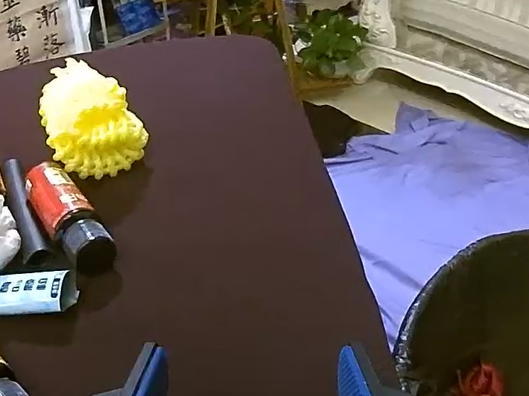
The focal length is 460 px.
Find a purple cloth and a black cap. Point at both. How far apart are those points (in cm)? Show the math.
Purple cloth: pixel (436, 186), depth ≈ 121.3 cm
Black cap: pixel (89, 246), depth ≈ 17.3 cm
Difference across the image ≈ 59.3 cm
Depth difference = 121.3 - 17.3 = 104.0 cm
Straight-line distance = √(difference across the image² + depth difference²) = √(59.3² + 104.0²) = 119.7 cm
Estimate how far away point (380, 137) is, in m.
1.417
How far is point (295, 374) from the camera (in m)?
0.147
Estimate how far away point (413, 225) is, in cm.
110.2
